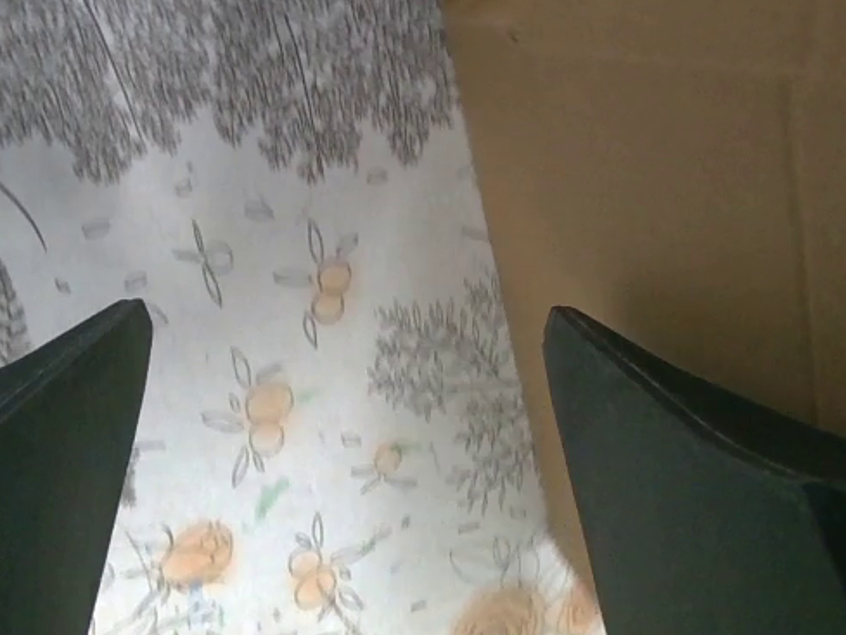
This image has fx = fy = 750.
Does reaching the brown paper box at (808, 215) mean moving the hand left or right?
right

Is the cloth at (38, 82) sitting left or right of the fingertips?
left

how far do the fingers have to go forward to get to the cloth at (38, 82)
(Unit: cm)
4.1

